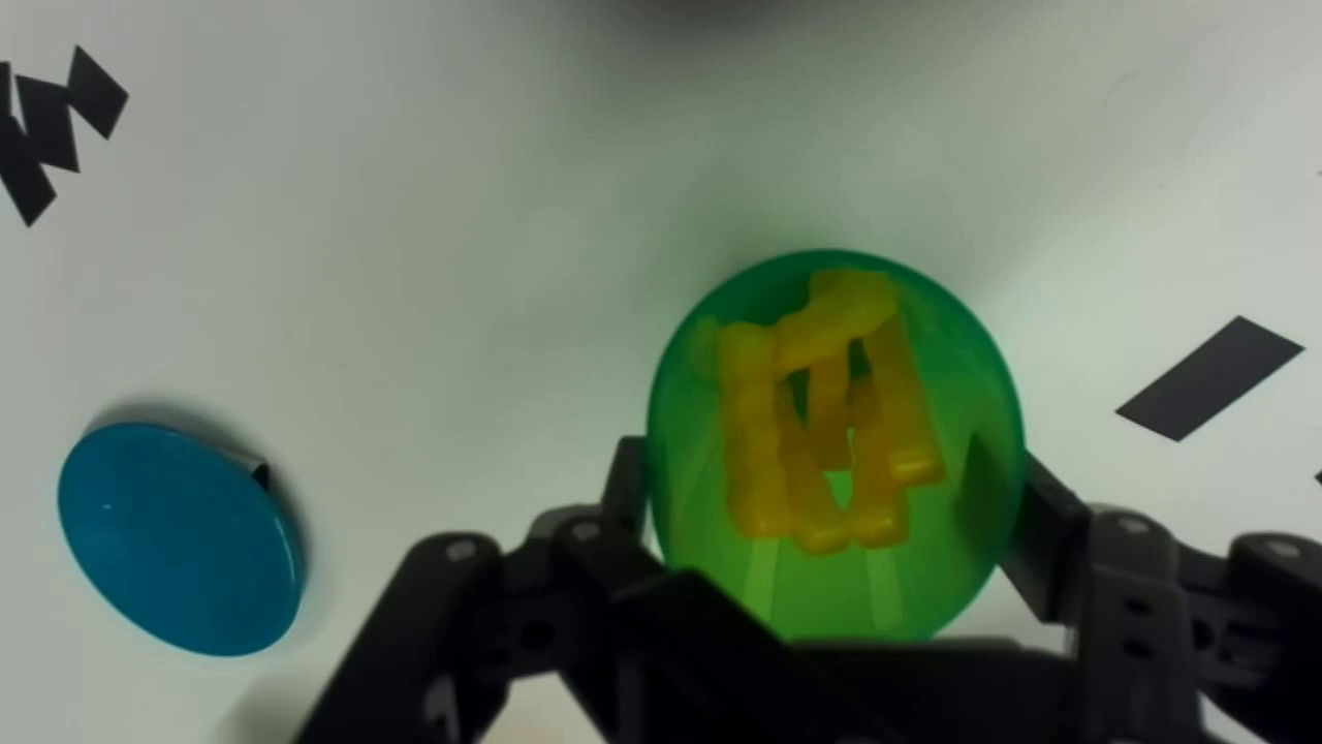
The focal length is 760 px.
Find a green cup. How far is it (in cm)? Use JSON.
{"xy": [883, 592], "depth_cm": 15.7}
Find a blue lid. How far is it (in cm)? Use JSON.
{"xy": [177, 530], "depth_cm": 27.2}
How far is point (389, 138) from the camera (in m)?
0.213
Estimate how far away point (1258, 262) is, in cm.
18.3
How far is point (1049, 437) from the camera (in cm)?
20.8
